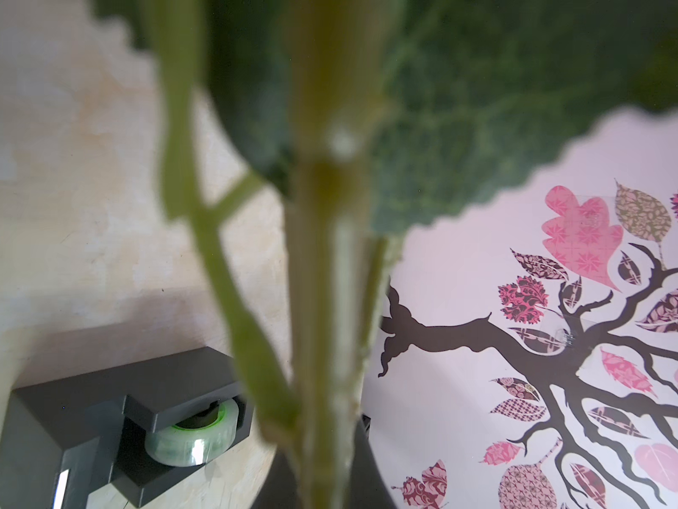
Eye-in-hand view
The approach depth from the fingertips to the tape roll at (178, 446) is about 1.0in.
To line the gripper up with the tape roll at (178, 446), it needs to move 2.8in to the left.
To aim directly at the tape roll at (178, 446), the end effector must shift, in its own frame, down.
